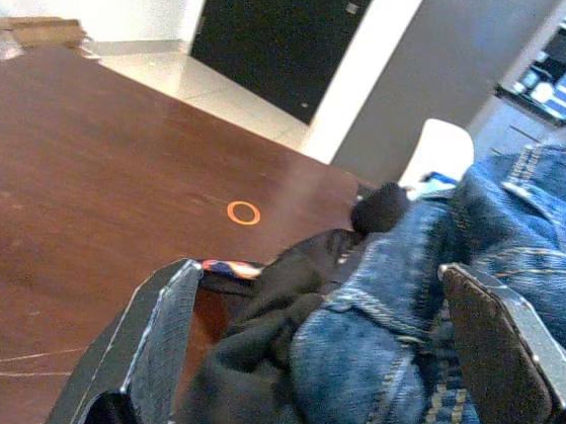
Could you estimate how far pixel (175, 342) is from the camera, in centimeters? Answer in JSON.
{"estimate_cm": 9.4}
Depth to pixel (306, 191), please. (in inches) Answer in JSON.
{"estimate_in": 25.5}
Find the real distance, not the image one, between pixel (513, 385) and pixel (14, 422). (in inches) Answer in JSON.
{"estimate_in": 11.1}
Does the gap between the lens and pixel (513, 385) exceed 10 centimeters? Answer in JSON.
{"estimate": false}
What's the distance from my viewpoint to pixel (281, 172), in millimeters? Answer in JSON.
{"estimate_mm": 668}
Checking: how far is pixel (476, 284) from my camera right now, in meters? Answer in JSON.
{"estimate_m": 0.096}
